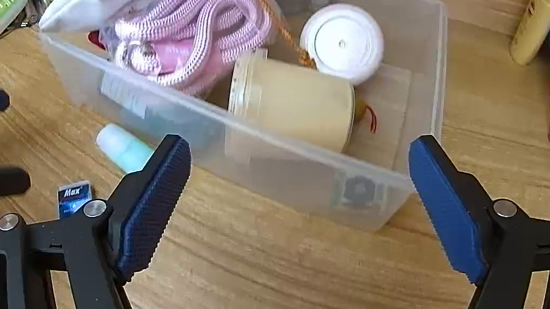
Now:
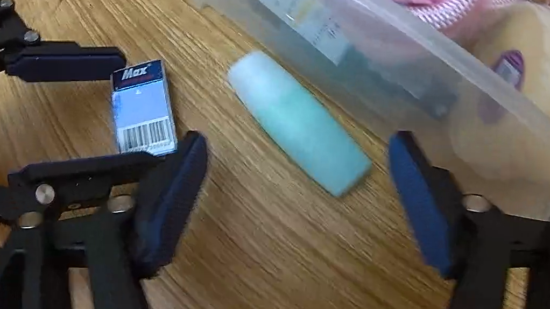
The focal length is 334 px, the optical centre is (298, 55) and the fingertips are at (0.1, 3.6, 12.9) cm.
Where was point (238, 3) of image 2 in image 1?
[96, 98]
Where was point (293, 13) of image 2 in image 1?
[118, 96]
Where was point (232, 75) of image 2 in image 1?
[98, 140]
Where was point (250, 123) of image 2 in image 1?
[113, 167]
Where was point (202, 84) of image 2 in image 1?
[85, 151]
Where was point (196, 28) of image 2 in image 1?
[79, 119]
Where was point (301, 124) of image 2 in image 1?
[136, 158]
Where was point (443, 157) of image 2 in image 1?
[221, 160]
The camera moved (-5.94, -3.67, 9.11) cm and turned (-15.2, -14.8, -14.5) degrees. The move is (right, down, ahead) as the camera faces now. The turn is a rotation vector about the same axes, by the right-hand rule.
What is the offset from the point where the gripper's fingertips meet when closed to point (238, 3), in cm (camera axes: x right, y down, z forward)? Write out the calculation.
In image 1: (96, 98)
Lens distortion: too large to triangulate
Depth ≈ 14.7 cm
Right of the camera = (x - centre x) · depth / focal length = (238 - 298) · 14.7 / 334 = -2.6 cm
Down from the camera = (y - centre y) · depth / focal length = (3 - 55) · 14.7 / 334 = -2.3 cm
From the fingertips = (right, down, depth) - fingertips = (-2.6, -2.3, 14.7) - (0.1, 3.6, 12.9) = (-2.7, -5.9, 1.8) cm
Is that point where the fingertips would close? no
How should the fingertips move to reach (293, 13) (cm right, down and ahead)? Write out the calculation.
In image 1: (118, 96)
Lens distortion: too large to triangulate
Depth ≈ 11.7 cm
Right of the camera = (x - centre x) · depth / focal length = (293 - 298) · 11.7 / 334 = -0.2 cm
Down from the camera = (y - centre y) · depth / focal length = (13 - 55) · 11.7 / 334 = -1.5 cm
From the fingertips = (right, down, depth) - fingertips = (-0.2, -1.5, 11.7) - (0.1, 3.6, 12.9) = (-0.3, -5.1, -1.2) cm
Is that point where the fingertips would close? no
